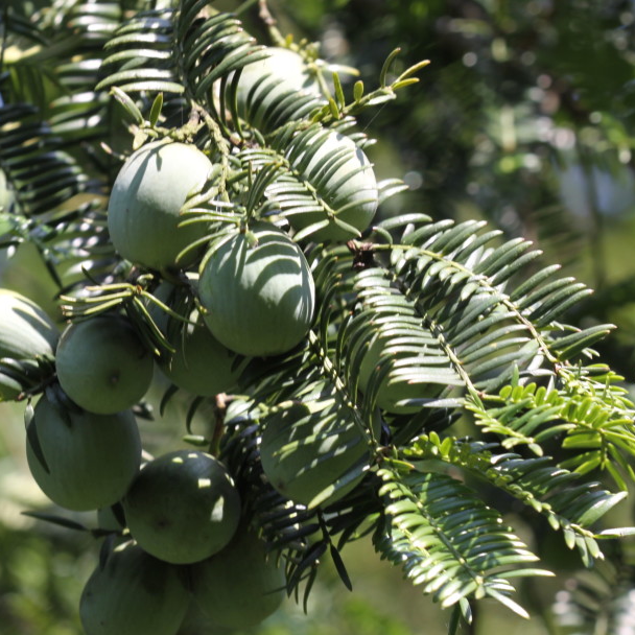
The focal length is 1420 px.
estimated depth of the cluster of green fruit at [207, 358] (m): 0.353
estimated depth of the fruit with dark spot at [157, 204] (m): 0.333
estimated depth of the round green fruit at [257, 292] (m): 0.323
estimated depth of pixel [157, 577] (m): 0.387
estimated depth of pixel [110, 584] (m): 0.386
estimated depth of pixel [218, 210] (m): 0.335
